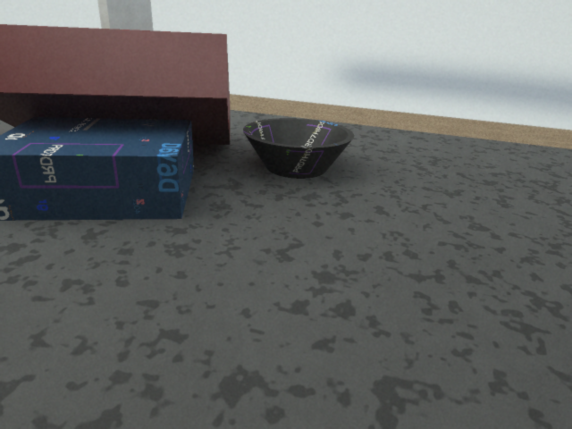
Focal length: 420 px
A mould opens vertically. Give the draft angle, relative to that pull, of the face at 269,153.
approximately 32 degrees
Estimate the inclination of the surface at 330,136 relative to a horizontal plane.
approximately 58 degrees
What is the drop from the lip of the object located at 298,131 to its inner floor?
approximately 1.2 inches
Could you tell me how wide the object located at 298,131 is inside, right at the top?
approximately 3.2 inches
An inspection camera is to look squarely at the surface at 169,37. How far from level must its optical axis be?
approximately 30 degrees
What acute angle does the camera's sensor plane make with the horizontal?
approximately 64 degrees
